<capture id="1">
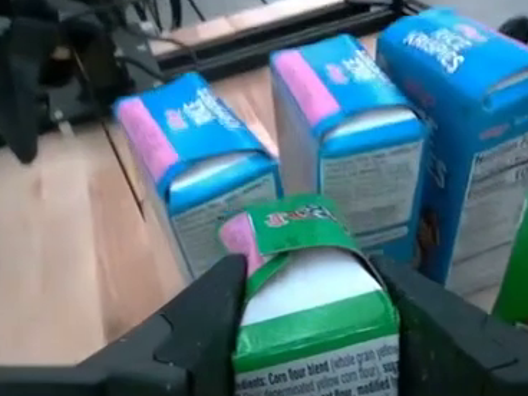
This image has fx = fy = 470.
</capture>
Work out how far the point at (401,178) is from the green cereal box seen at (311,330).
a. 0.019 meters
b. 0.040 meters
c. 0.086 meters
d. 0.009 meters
c

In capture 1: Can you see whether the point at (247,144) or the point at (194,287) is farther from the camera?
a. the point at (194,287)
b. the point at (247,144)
b

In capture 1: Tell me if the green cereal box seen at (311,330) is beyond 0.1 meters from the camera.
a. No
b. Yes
a

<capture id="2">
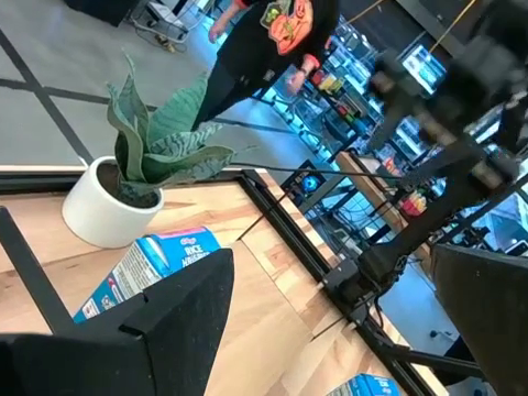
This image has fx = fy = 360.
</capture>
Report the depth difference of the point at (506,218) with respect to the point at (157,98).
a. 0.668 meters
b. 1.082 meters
a

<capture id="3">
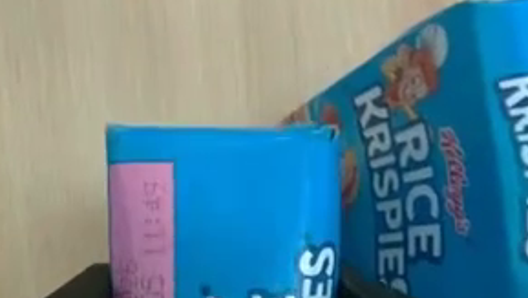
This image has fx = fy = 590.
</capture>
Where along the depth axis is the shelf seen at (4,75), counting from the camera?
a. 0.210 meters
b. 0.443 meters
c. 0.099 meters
a

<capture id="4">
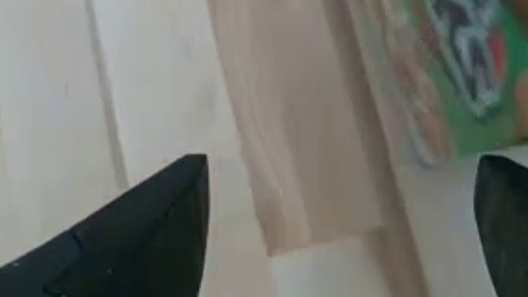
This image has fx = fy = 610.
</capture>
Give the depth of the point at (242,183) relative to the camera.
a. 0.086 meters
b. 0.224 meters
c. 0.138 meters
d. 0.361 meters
b

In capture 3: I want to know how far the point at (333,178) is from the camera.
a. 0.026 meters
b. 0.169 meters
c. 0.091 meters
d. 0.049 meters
c

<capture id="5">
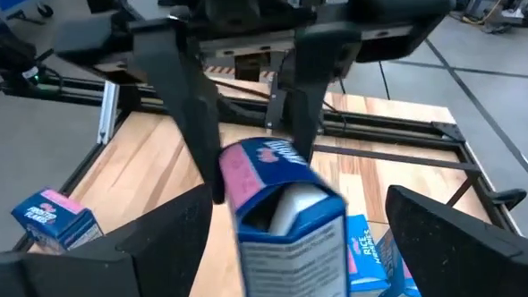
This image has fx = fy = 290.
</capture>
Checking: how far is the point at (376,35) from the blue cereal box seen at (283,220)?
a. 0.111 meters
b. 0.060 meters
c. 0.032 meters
a

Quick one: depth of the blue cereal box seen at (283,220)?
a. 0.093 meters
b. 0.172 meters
a

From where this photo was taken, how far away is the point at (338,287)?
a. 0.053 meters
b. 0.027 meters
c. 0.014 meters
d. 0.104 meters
d

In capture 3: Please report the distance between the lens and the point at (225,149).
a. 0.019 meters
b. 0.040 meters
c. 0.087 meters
c

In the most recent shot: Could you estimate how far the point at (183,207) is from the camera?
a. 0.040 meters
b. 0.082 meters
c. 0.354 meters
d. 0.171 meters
b

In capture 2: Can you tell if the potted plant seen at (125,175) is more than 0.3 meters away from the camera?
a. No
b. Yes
b

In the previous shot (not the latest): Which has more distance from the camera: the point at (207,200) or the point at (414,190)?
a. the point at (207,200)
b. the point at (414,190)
b

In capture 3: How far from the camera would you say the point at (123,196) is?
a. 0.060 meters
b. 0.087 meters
b

